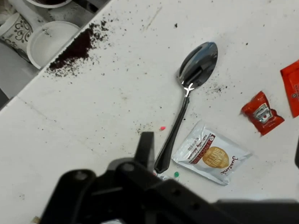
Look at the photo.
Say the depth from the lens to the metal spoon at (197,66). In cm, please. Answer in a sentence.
The metal spoon at (197,66) sits 31.2 cm from the camera.
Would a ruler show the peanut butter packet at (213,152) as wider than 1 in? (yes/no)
yes
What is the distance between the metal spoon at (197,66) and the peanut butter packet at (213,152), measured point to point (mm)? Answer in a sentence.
The segment joining the metal spoon at (197,66) and the peanut butter packet at (213,152) has a length of 132 mm.
